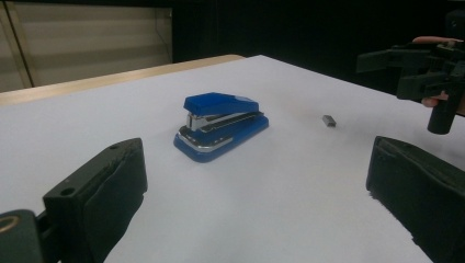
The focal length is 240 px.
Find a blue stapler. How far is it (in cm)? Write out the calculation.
Position in the image: (226, 119)
Edges: (174, 144), (248, 99)
Size in pixels = sqrt((248 - 174)**2 + (144 - 99)**2) = 87 px
Real size ~ 10.6 cm
Distance = focal length * real size / size in pixels = 240 * 10.6 / 87 = 29.2 cm
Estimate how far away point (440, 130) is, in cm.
29.8
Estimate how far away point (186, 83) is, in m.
0.45
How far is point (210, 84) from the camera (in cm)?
45.6
